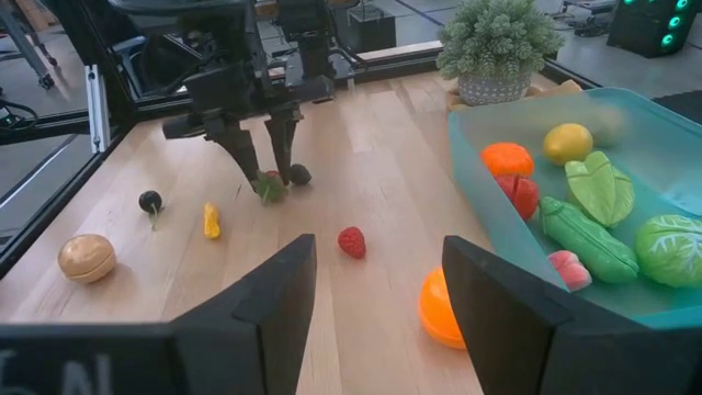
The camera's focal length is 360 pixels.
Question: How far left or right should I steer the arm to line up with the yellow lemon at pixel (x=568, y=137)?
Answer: right by 21.0 centimetres

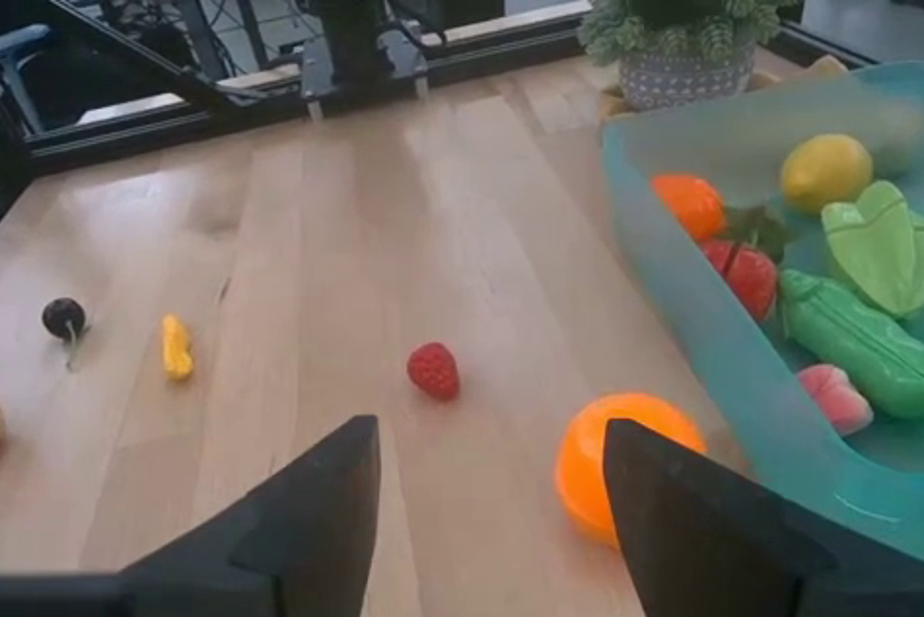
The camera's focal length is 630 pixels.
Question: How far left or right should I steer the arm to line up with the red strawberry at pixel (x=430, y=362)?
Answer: left by 1.6 centimetres

